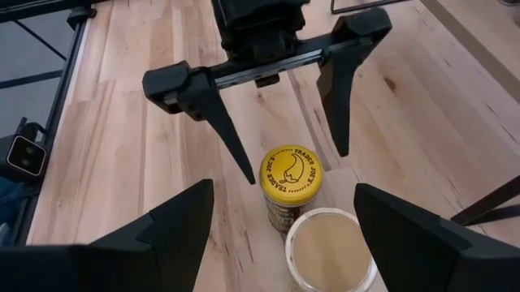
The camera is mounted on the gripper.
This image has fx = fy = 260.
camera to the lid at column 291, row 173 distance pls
around 0.199 metres
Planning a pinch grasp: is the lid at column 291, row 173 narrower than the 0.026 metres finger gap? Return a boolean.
false
